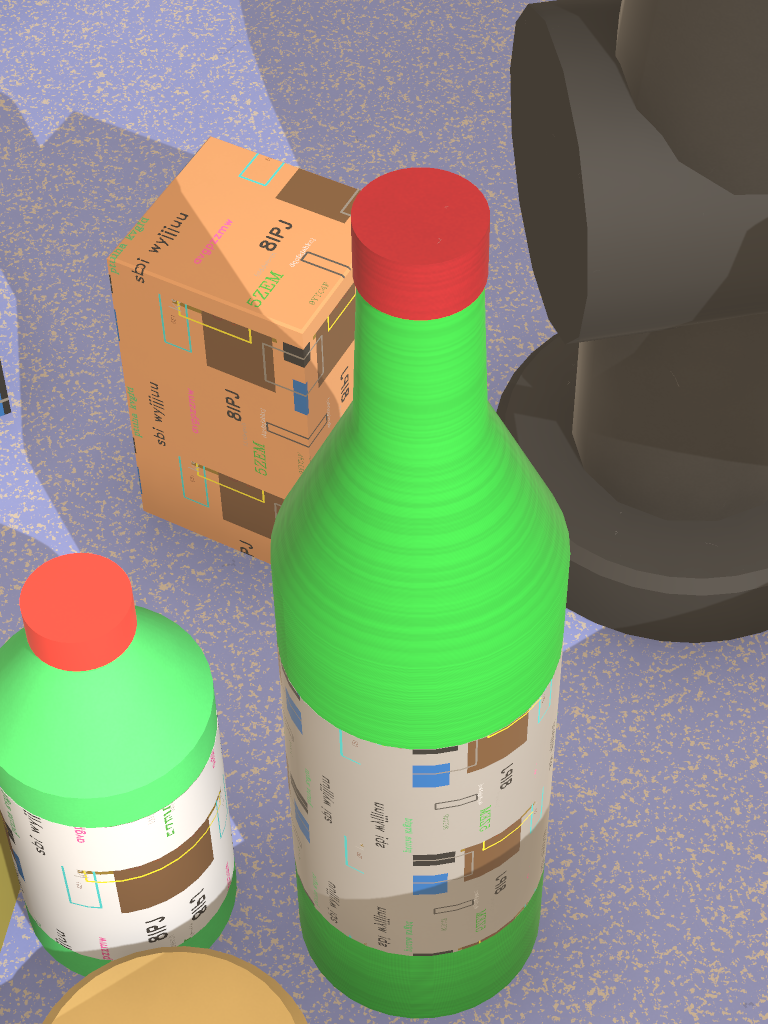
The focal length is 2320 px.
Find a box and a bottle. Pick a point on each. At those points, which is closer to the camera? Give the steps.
Box: pixel (235, 338), depth ≈ 73.2 cm
Bottle: pixel (420, 632), depth ≈ 55.9 cm
Compare the depths: 55.9 < 73.2
Closer to the camera: bottle
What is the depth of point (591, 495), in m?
0.792
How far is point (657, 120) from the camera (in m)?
0.649
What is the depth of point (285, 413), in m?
0.748
